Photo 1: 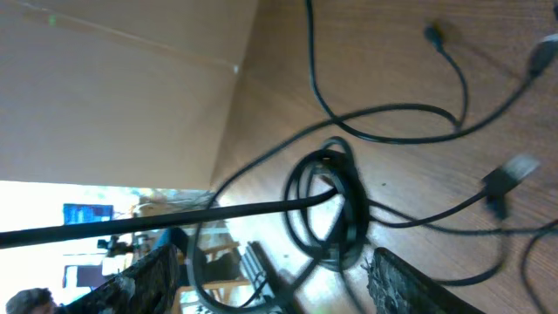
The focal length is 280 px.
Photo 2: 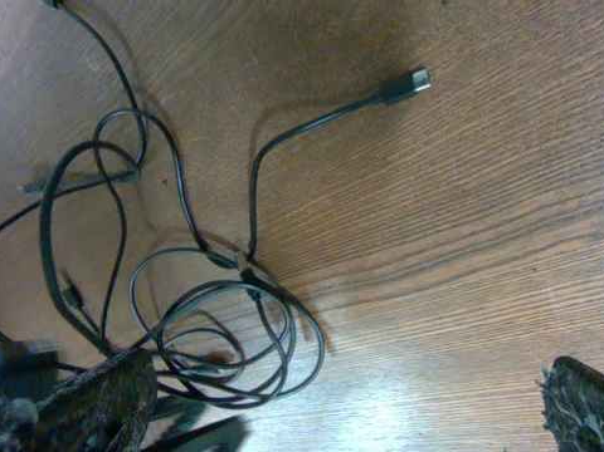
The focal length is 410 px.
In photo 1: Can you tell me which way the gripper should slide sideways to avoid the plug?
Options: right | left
left

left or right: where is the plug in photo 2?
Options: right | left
right

